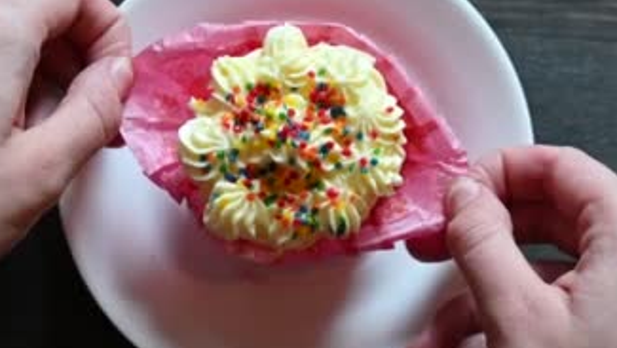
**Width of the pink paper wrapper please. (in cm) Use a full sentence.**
To grasp the pink paper wrapper, the gripper must open about 10.6cm.

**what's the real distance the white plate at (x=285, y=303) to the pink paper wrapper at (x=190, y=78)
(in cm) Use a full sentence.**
The white plate at (x=285, y=303) and the pink paper wrapper at (x=190, y=78) sit about 8.3cm from each other.

